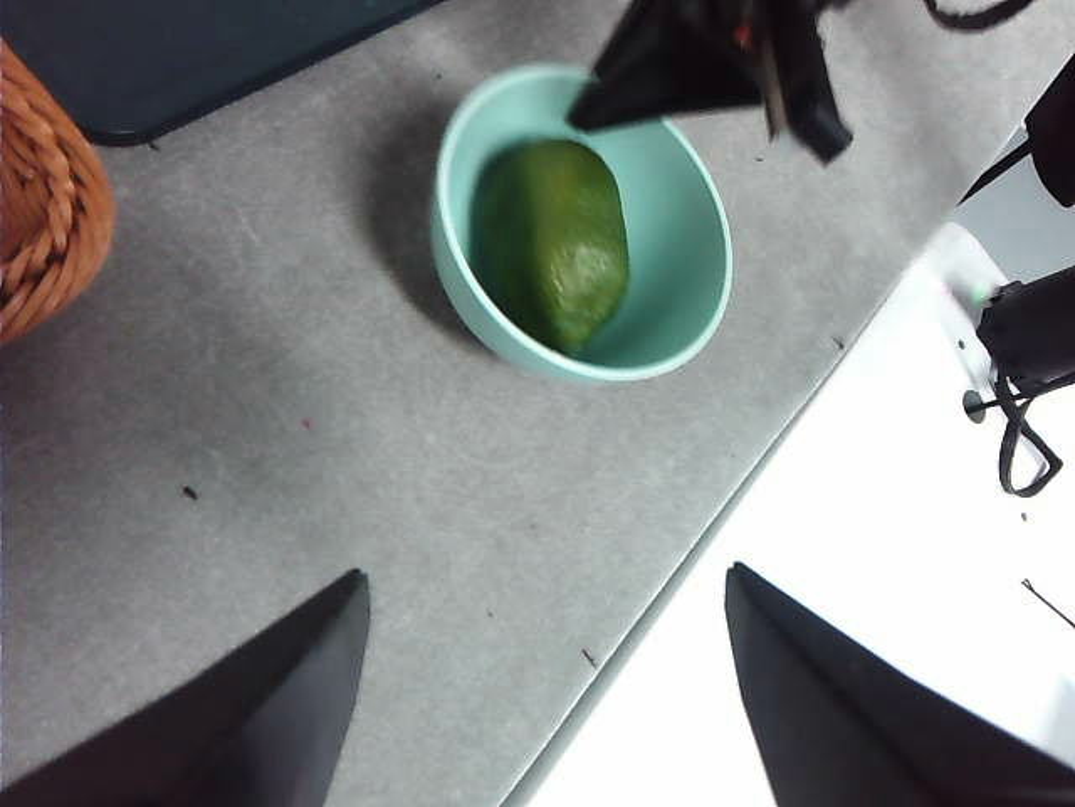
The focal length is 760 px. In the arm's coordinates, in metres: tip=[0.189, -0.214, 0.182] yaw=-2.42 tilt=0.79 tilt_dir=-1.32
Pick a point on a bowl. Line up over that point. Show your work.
Bowl: at (672, 321)
Spot straight below the gripper: (357, 629)
Offset right in the picture ~ 0.113 m
Offset up in the picture ~ 0.122 m
Picture right, in the arm's axes = (cos(yaw), sin(yaw)) = (cos(-2.42), sin(-2.42)) = (-0.751, -0.661)
Picture up, in the arm's axes = (-sin(yaw), cos(yaw)) = (0.661, -0.751)
Move = offset right * picture right + offset up * picture up = 0.113 * (-0.751, -0.661) + 0.122 * (0.661, -0.751) = (-0.004, -0.166) m
Goal = tip + move = (0.189, -0.214) + (-0.004, -0.166) = (0.185, -0.380) m
Distance to move = sqrt((-0.004)**2 + (-0.166)**2) = 0.166 m
Lined up to begin with (within 0.02 m)? 0.166 >= 0.02, so no
